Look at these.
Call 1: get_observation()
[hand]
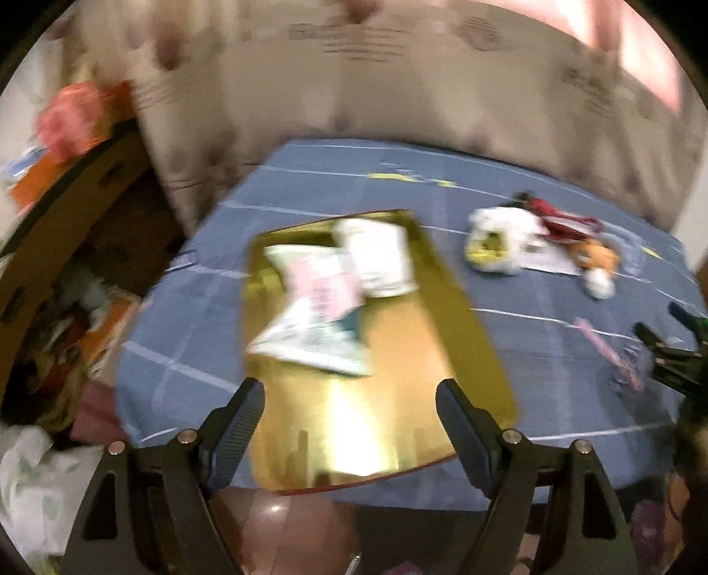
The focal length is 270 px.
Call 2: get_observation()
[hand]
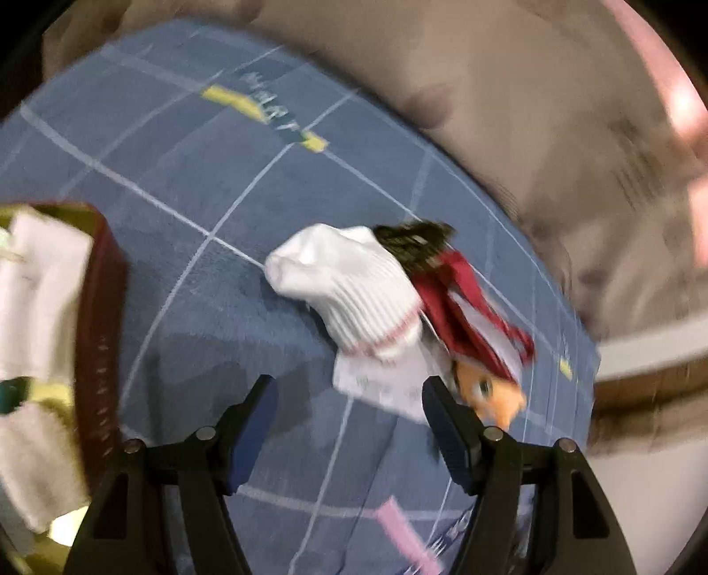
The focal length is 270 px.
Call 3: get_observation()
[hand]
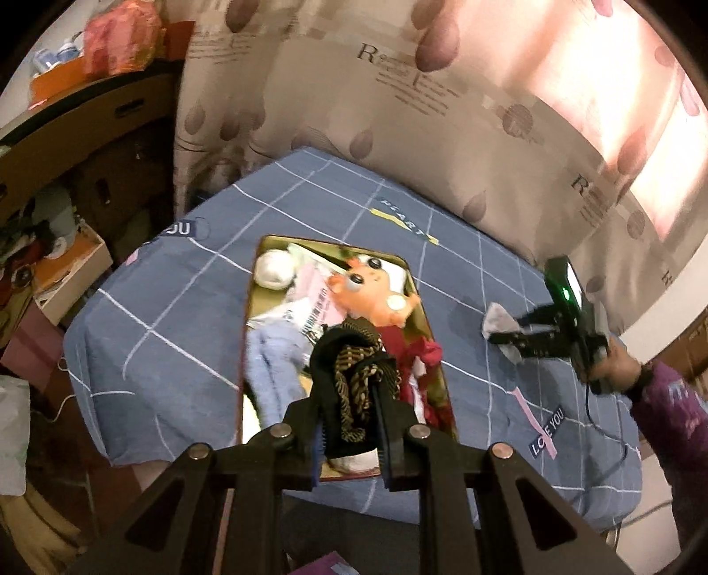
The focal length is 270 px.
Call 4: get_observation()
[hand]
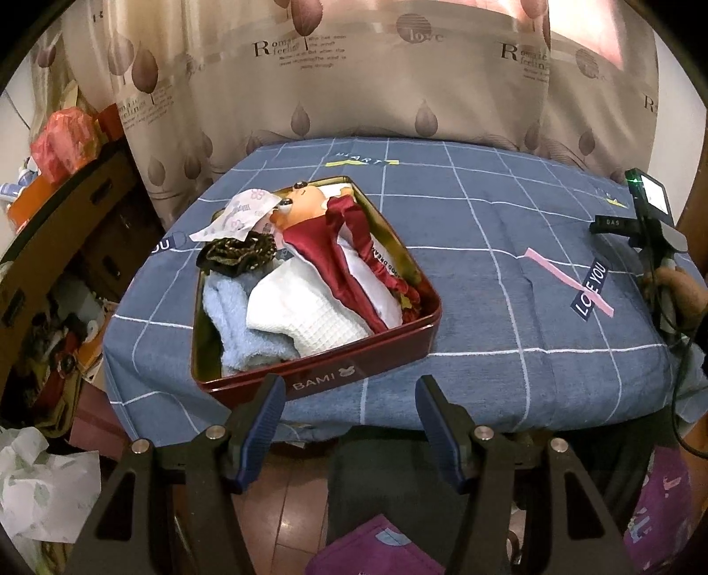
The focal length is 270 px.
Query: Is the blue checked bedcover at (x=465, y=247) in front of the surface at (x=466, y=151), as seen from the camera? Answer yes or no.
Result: yes
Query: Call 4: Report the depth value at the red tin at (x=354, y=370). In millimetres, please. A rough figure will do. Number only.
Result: 184
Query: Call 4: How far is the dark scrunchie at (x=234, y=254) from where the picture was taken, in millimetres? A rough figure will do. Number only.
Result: 202
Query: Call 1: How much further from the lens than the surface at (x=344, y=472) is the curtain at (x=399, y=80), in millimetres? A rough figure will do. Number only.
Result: 185
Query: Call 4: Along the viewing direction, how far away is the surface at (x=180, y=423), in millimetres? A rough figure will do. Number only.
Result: 293
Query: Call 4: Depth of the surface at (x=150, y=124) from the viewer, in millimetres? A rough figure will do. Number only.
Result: 423
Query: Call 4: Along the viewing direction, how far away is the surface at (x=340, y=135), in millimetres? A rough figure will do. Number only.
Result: 549
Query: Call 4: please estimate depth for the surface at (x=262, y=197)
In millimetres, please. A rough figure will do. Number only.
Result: 233
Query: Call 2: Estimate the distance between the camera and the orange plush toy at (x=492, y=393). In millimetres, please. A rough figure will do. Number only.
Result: 178
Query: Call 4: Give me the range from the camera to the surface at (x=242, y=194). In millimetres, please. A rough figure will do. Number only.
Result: 230
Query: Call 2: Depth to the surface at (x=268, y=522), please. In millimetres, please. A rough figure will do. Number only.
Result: 119
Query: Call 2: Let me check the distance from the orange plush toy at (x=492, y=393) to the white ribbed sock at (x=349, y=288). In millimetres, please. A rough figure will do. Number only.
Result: 136
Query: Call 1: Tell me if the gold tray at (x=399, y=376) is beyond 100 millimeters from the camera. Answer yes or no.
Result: yes
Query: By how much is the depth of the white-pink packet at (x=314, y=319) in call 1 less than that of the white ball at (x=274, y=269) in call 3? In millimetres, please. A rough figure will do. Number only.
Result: 57
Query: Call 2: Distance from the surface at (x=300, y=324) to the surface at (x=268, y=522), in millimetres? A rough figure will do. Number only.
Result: 130
